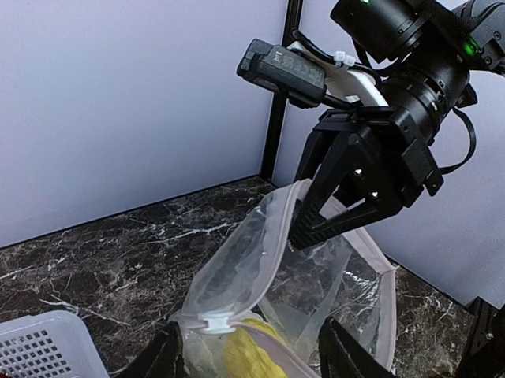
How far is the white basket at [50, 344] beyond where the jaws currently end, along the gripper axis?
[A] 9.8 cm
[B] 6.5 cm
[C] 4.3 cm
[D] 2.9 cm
B
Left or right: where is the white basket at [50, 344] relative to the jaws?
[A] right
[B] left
B
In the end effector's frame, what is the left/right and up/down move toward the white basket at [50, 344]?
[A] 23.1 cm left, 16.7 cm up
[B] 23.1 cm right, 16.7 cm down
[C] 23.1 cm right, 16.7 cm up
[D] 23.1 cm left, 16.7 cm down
D
